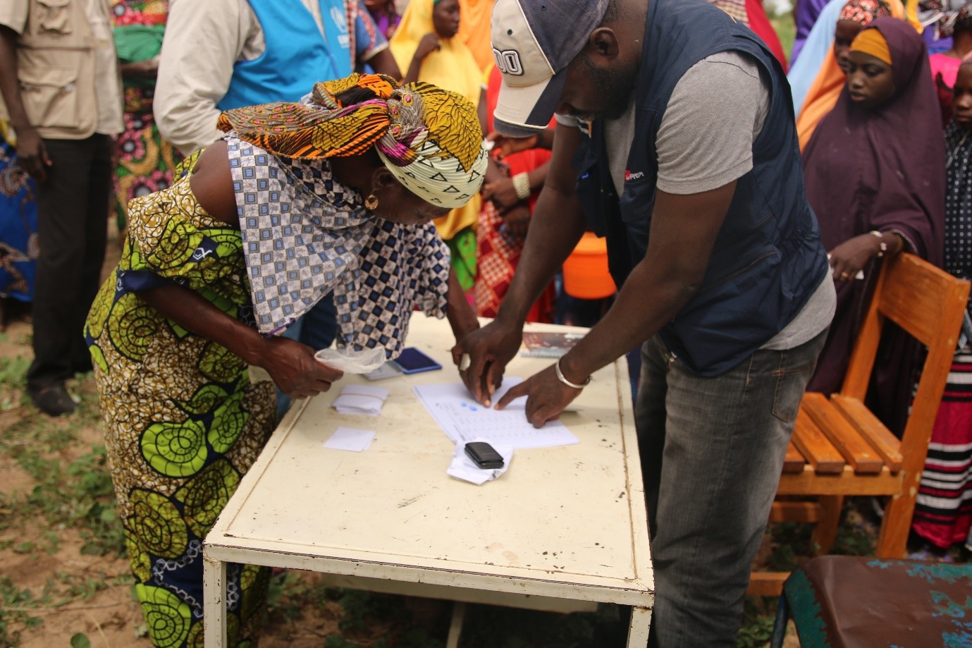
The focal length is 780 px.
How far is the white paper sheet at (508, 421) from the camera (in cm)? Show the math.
Edge pixels: (419, 400), (578, 441)
Physical size across the line of sight ≈ 39.4 cm
Size in pixels = sqrt((578 - 419)^2 + (441 - 400)^2) = 164 px
Distance = focal length * physical size / size in pixels = 780 * 39.4 / 164 = 187.4 cm
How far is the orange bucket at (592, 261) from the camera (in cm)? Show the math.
Edge pixels: (589, 232), (589, 300)
Physical size across the line of sight ≈ 28.8 cm
Size in pixels = 300 - 232 = 68 px
Distance = focal length * physical size / size in pixels = 780 * 28.8 / 68 = 330.4 cm
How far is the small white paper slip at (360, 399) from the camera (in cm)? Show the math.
Edge pixels: (335, 399), (384, 402)
Physical size across the line of sight ≈ 11.9 cm
Size in pixels = sqrt((384 - 335)^2 + (402 - 399)^2) = 49 px
Distance = focal length * physical size / size in pixels = 780 * 11.9 / 49 = 189.4 cm
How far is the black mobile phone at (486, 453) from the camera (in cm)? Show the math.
Edge pixels: (470, 442), (497, 469)
Physical size across the line of sight ≈ 8.1 cm
Size in pixels = sqrt((497 - 470)^2 + (469 - 442)^2) = 38 px
Distance = focal length * physical size / size in pixels = 780 * 8.1 / 38 = 166.3 cm
